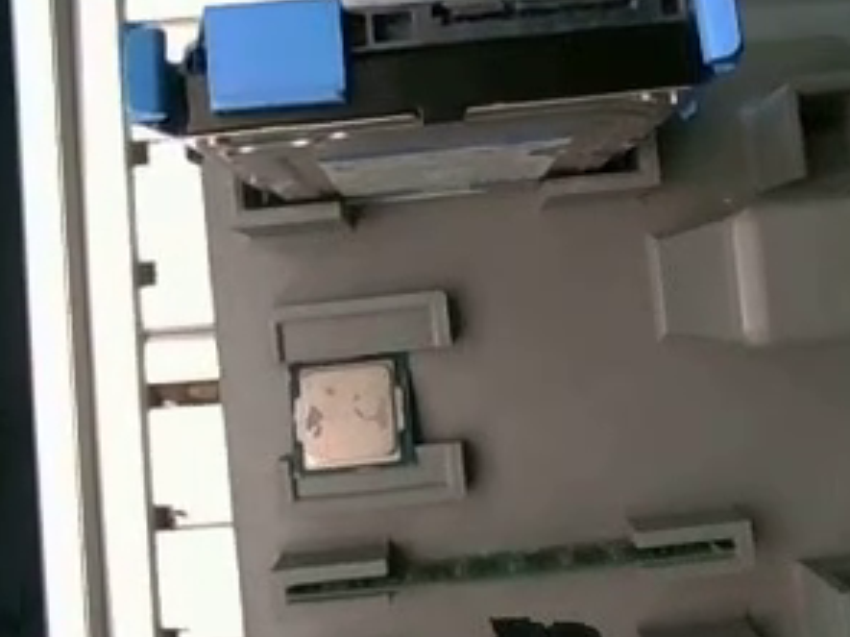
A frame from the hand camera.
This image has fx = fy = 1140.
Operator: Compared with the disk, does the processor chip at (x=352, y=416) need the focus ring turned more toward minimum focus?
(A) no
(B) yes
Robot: (A) no
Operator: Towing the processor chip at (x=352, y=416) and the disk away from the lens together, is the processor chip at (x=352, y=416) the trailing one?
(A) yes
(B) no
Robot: (B) no
